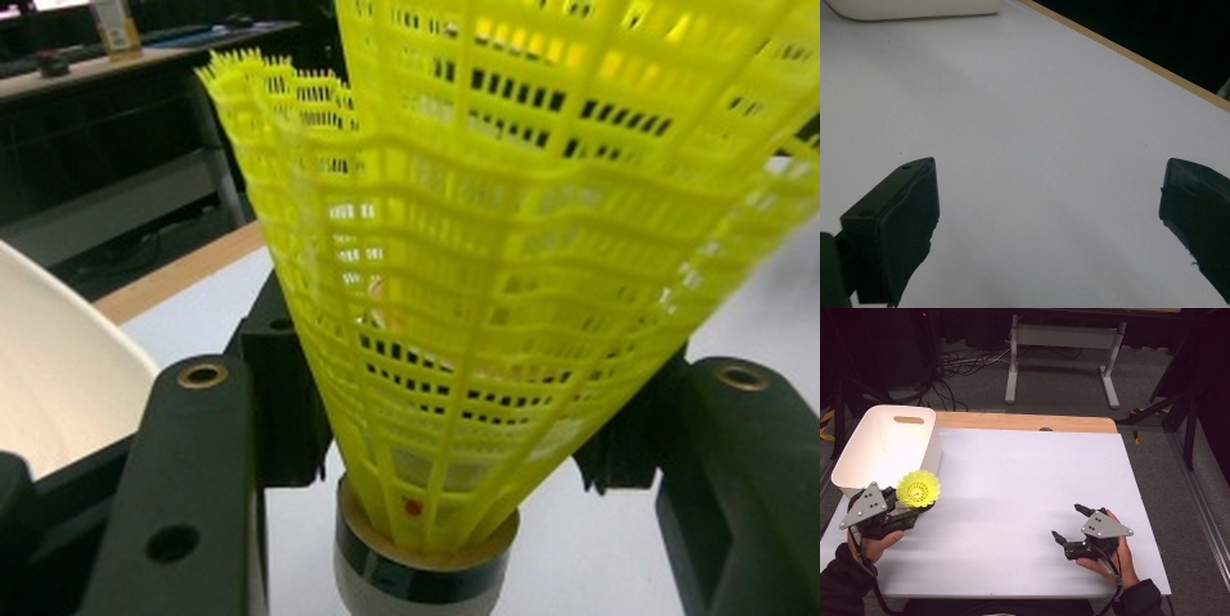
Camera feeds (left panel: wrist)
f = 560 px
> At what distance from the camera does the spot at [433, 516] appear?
7.7 centimeters
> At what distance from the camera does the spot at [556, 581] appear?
21.1 centimeters
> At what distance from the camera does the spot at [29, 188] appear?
150.1 centimeters
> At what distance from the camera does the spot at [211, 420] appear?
6.8 centimeters
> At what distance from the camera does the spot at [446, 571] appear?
8.0 centimeters
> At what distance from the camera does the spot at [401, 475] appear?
7.5 centimeters
